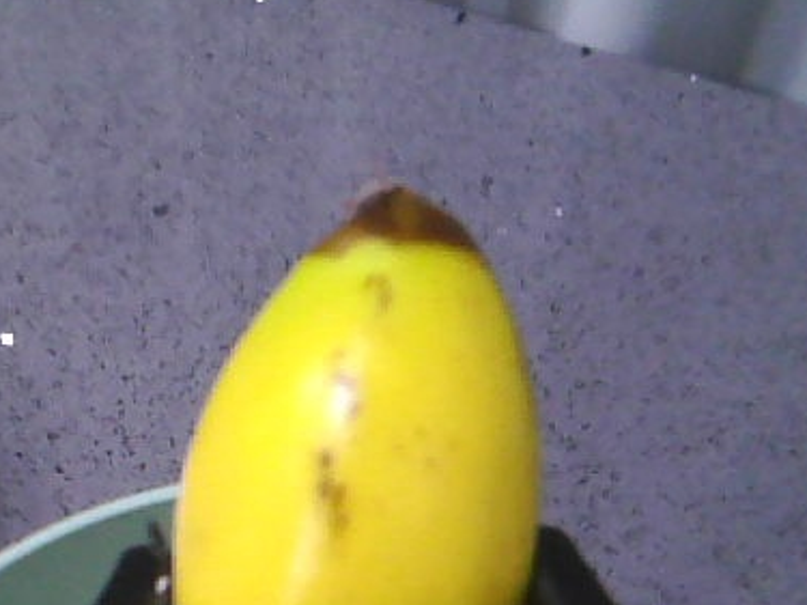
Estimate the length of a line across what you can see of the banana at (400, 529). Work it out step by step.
Real span ~ 3.3 cm
Edges: (175, 522), (534, 534)
Apparent span = sqrt((534 - 175)**2 + (534 - 522)**2) = 359 px
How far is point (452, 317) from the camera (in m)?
0.096
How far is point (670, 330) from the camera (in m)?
0.393
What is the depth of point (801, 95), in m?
0.490
